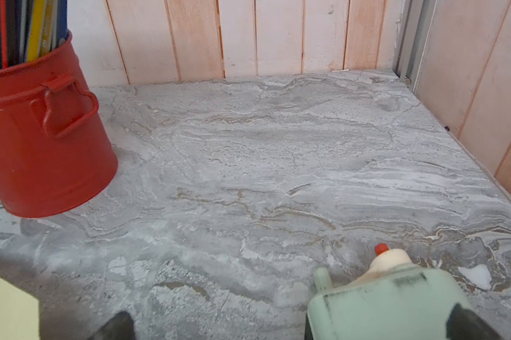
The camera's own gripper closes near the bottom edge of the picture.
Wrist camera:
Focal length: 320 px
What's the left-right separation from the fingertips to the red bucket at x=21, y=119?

Just about 188 mm left.

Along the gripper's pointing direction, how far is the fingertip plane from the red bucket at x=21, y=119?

Still 139 mm.

